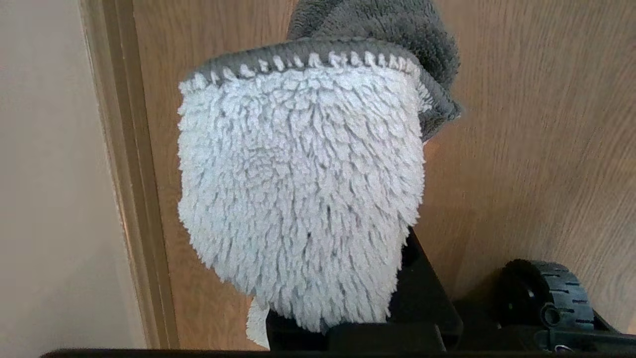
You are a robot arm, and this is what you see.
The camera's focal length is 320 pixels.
Input: Tell me if pixel (519,91) is nearer to the camera than 0.93 m.
Output: Yes.
Input: Tell me if pixel (143,28) is nearer to the camera than 0.2 m.
Output: No.
Input: Tell me if pixel (571,71) is nearer to the camera than 0.6 m.
Output: Yes.
Input: Tell me if pixel (530,98) is nearer to the camera than 0.84 m.
Output: Yes.
Input: Tell me if pixel (610,38) is nearer to the camera than 0.2 m.
Output: No.
